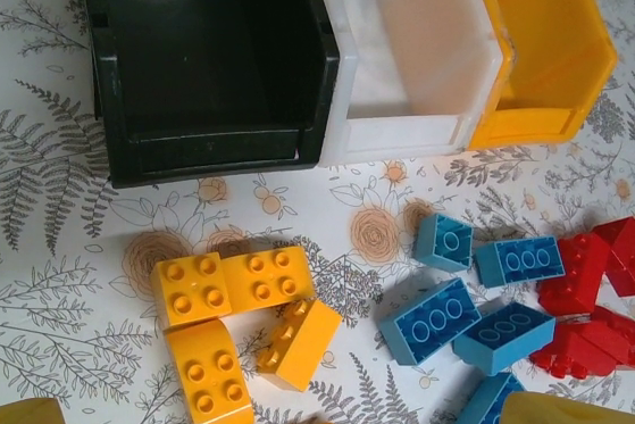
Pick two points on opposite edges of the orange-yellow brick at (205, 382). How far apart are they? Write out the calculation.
True size ≈ 3.2 cm
Endpoints: (182, 390), (241, 372)
Size in the image = √((241 − 182)² + (390 − 372)²) = 62 px
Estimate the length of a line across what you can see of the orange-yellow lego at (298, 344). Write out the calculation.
True size ≈ 4.8 cm
Endpoints: (278, 379), (323, 303)
Size in the image = √((323 − 278)² + (379 − 303)²) = 88 px
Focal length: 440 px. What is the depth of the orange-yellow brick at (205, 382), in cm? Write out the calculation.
Depth = focal length × true size / size in the image = 440 × 3.2 / 62 = 22.7 cm
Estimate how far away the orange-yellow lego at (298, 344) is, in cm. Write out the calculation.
Depth = focal length × true size / size in the image = 440 × 4.8 / 88 = 24.0 cm
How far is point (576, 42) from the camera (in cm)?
34.0
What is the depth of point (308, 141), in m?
0.254
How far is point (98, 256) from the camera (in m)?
0.241
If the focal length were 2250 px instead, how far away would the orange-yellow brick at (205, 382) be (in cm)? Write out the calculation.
Depth = focal length × true size / size in the image = 2250 × 3.2 / 62 = 116.1 cm
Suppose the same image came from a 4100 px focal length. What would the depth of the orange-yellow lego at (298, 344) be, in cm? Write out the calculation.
Depth = focal length × true size / size in the image = 4100 × 4.8 / 88 = 223.6 cm
